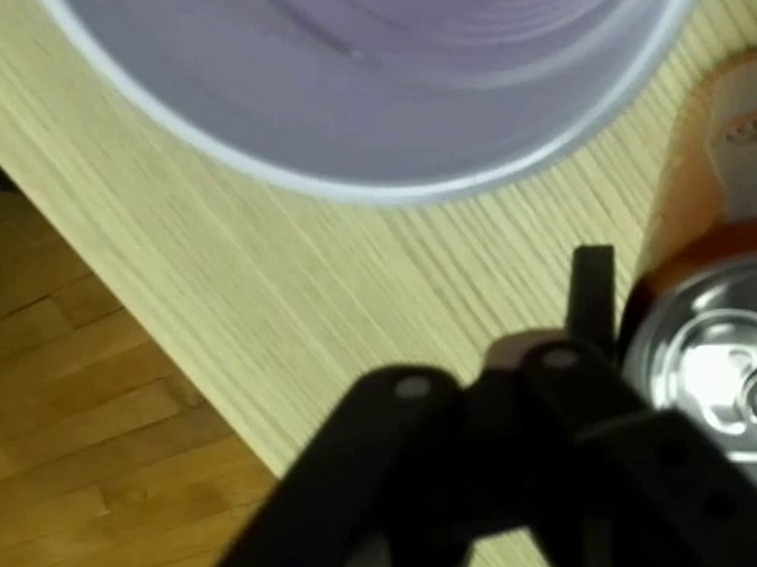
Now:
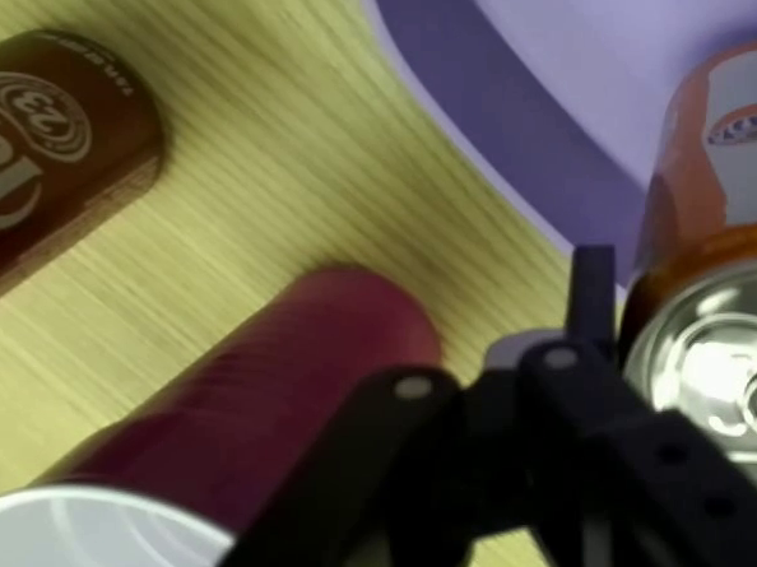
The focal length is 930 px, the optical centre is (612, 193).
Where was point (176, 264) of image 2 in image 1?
out of view
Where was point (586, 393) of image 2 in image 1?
on the gripper
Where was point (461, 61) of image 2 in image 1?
out of view
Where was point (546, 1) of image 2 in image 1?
out of view
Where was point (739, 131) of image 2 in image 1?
moved
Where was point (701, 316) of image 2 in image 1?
moved
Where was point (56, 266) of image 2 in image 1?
out of view
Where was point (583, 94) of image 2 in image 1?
out of view
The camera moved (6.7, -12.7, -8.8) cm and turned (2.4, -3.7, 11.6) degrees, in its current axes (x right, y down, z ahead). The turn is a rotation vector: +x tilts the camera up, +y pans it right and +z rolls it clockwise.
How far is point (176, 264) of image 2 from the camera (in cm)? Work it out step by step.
In image 1: out of view, so can't triangulate
Depth by eye ≈ 30.2 cm
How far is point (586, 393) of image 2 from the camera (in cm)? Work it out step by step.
In image 1: it moves with the camera, so can't triangulate
Depth by eye ≈ 11.0 cm
